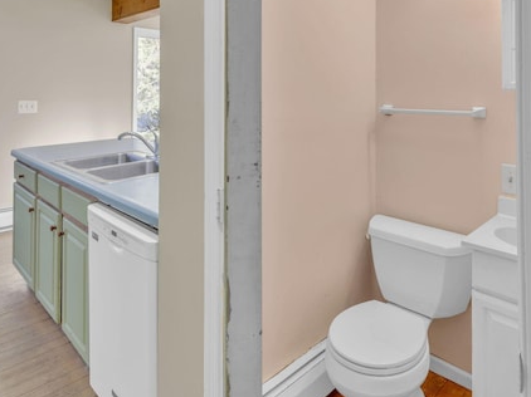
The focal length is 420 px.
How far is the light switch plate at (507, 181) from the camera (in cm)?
171.9
